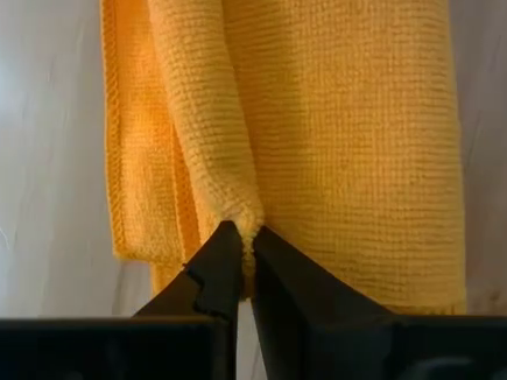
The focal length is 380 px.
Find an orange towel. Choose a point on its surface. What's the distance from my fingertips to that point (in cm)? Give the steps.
Where the fingertips would meet: at (242, 239), depth ≈ 11.0 cm
Orange towel: at (282, 113), depth ≈ 10.5 cm
Ahead = object depth − fingertip depth = 10.5 − 11.0 = -0.5 cm
Right of the fingertips ≈ 1.1 cm
Down from the fingertips ≈ -3.6 cm
Distance = √(ahead² + right² + down²) = √((-0.5)² + 1.1² + (-3.6)²) = 3.8 cm
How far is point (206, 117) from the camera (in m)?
0.098
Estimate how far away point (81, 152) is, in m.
0.146
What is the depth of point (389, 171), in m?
0.093
